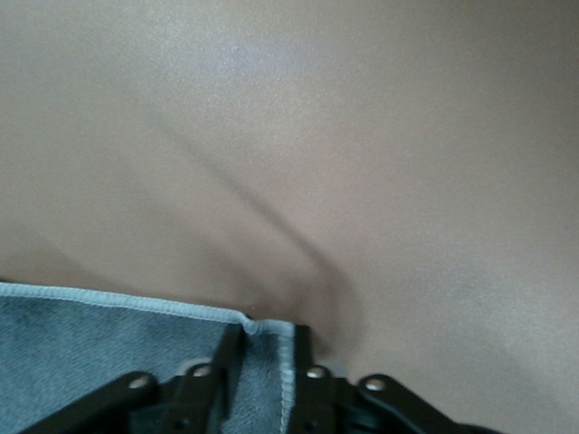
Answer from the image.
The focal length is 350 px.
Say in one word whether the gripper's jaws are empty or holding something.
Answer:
Holding
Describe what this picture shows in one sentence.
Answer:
A black gripper with metal screws is at the corner of a blue cloth with a stitched light-blue edge, over a plain beige surface.
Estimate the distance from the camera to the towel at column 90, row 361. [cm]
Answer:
Estimated at 15.8 centimeters.
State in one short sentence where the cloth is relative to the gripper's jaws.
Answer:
The cloth's corner is between the gripper's jaws.
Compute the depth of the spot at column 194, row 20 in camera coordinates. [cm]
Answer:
Somewhere near 14.7 centimeters.
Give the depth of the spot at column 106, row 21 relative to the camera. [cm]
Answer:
The spot at column 106, row 21 sits about 14.8 centimeters away.
